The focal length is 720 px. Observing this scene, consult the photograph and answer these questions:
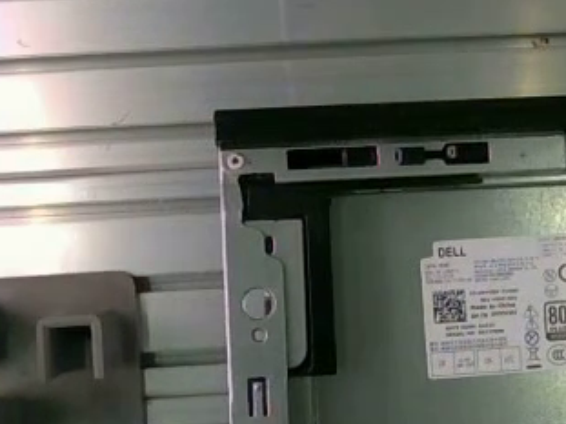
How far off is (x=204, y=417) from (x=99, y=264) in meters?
0.097

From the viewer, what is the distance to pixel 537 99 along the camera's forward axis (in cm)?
21.5

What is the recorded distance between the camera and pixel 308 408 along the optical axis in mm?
218

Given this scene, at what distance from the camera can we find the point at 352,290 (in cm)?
22.1

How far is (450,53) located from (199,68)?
0.441 ft

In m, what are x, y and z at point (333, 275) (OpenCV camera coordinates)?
(0.016, 0.020, 0.221)

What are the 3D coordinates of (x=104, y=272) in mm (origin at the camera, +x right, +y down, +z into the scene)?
(-92, 31, 371)

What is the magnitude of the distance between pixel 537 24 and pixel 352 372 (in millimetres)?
256

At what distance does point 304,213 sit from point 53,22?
9.32 inches

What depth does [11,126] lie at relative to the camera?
379mm

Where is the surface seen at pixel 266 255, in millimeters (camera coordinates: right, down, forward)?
(-5, 13, 207)

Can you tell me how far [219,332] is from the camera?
1.231 ft

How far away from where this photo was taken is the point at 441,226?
223mm

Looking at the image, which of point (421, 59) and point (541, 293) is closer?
point (541, 293)

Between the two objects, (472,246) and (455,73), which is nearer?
(472,246)

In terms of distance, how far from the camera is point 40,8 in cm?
38.3

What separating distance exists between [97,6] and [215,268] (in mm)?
153

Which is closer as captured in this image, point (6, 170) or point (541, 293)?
point (541, 293)

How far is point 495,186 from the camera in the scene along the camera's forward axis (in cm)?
22.3

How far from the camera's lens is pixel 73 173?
0.378 meters

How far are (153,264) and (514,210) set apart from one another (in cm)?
20.9
